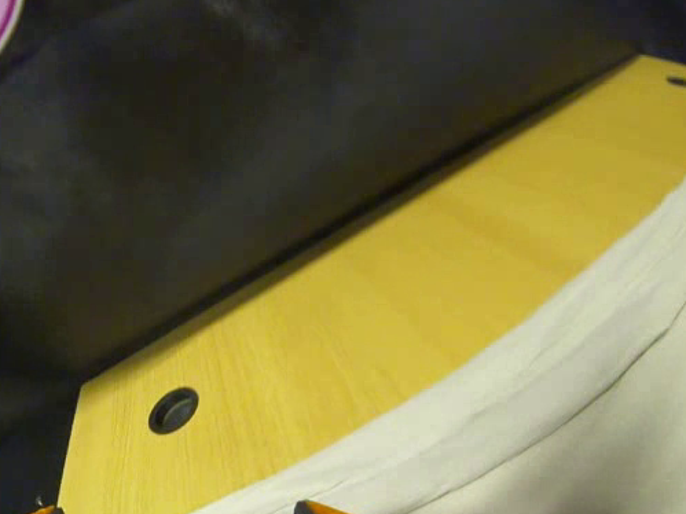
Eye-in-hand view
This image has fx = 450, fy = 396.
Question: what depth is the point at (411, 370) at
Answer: Somewhere near 298 millimeters.

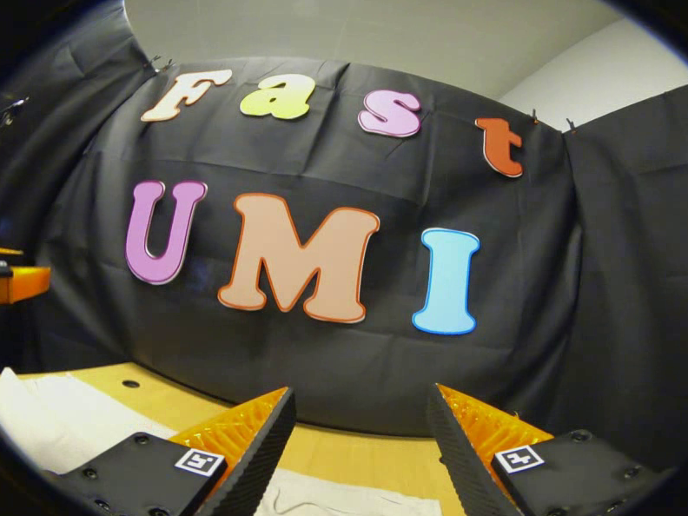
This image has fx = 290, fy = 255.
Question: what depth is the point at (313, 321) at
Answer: Somewhere near 662 millimeters.

